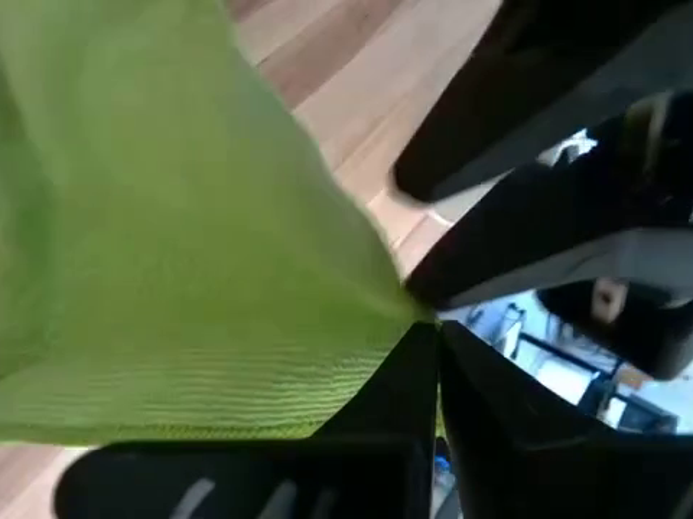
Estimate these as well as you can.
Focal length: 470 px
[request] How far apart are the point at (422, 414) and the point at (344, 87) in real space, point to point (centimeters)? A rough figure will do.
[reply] Best guess: 37 centimeters.
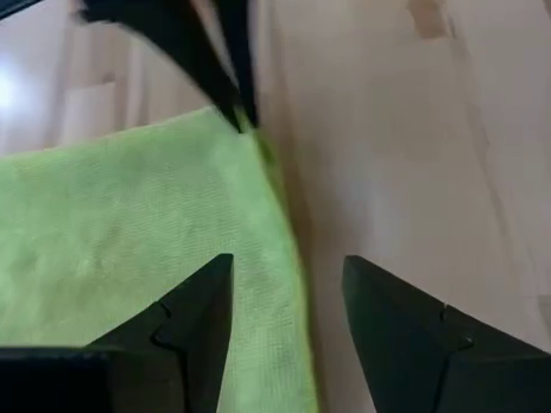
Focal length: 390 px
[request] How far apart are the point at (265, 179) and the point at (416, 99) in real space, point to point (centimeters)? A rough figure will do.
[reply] Best guess: 8 centimeters.
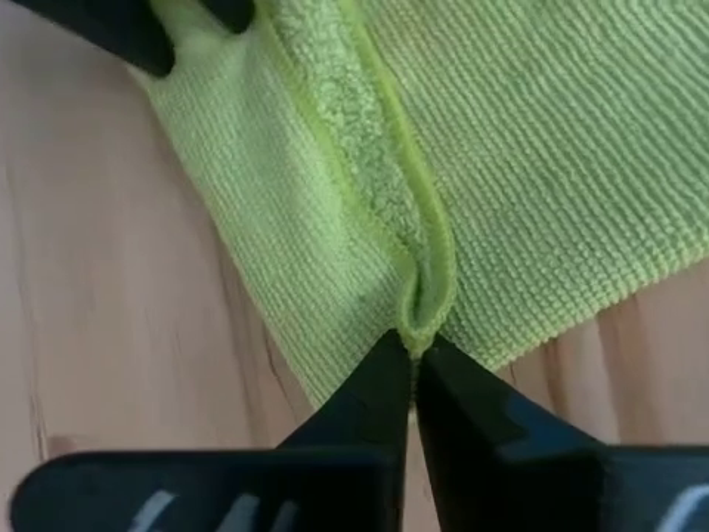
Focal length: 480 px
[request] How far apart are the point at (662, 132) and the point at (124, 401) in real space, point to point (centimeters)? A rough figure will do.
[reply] Best guess: 16 centimeters.
